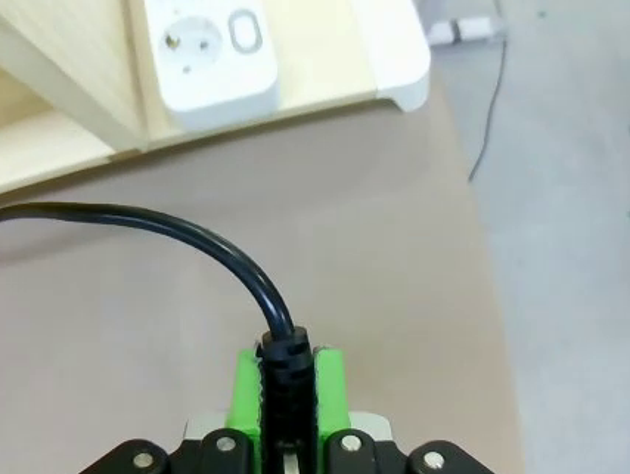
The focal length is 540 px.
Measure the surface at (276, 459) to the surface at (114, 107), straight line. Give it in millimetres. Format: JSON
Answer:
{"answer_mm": 199}
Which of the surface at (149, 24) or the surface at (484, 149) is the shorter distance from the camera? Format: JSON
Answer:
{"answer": "surface at (149, 24)"}
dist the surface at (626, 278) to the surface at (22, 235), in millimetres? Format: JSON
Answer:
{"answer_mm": 1411}
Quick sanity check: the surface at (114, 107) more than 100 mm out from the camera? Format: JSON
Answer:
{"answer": true}
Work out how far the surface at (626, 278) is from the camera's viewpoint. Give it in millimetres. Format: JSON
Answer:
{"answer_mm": 1283}
